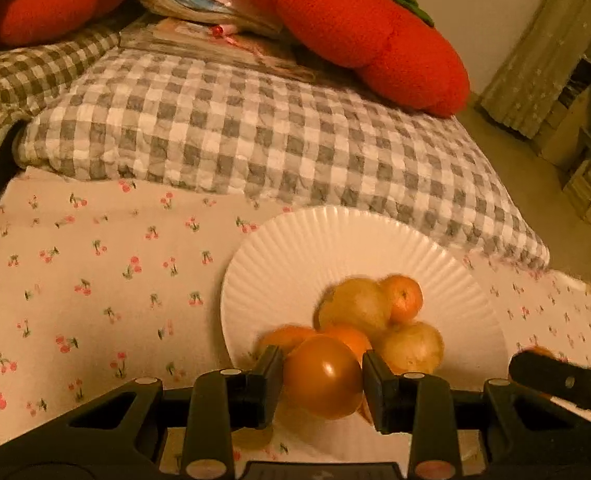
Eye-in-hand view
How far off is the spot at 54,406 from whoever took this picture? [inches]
Approx. 7.3in.
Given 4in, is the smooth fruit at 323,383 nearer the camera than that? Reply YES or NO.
NO.
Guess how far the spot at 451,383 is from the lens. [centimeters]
Approx. 24.6cm.
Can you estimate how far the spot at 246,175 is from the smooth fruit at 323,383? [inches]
Approx. 9.6in.
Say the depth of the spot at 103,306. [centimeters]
Approx. 24.5cm.
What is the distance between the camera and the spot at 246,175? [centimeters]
Approx. 34.6cm.
